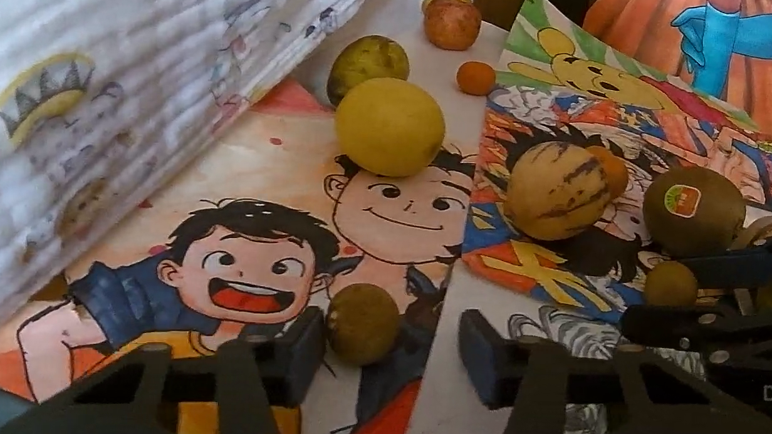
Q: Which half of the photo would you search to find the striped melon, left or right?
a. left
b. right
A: b
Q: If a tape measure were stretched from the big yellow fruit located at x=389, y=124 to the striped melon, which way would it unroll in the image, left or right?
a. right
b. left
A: a
